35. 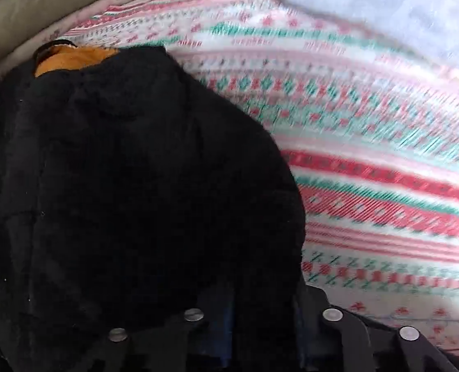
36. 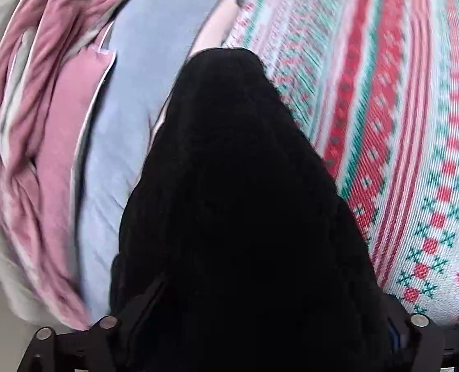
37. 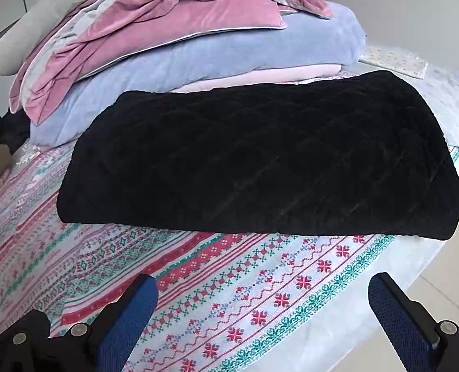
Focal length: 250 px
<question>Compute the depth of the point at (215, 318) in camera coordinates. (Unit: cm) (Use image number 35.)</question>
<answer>Roughly 7.5 centimetres.</answer>
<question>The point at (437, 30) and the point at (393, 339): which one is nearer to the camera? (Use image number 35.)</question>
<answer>The point at (393, 339).</answer>
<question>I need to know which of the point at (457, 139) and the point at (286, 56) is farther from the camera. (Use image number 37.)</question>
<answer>The point at (286, 56).</answer>
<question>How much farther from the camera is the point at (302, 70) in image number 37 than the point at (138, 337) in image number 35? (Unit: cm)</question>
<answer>47.1 centimetres.</answer>
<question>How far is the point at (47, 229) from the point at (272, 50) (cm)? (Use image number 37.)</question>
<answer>Roughly 57.0 centimetres.</answer>
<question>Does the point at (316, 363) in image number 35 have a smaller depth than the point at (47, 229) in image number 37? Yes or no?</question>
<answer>Yes.</answer>
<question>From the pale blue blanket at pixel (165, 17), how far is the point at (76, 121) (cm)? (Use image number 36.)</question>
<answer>Roughly 18.6 centimetres.</answer>
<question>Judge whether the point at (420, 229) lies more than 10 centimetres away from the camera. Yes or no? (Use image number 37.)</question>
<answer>Yes.</answer>
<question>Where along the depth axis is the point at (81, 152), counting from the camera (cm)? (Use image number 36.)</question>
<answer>Roughly 33.3 centimetres.</answer>
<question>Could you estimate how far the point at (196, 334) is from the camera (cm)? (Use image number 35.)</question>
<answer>Roughly 6.7 centimetres.</answer>
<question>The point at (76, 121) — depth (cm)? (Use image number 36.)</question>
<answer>Roughly 30.6 centimetres.</answer>
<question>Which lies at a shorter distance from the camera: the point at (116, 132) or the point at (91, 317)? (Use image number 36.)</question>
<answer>The point at (116, 132).</answer>
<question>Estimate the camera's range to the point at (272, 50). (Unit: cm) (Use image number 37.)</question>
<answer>Roughly 49.4 centimetres.</answer>
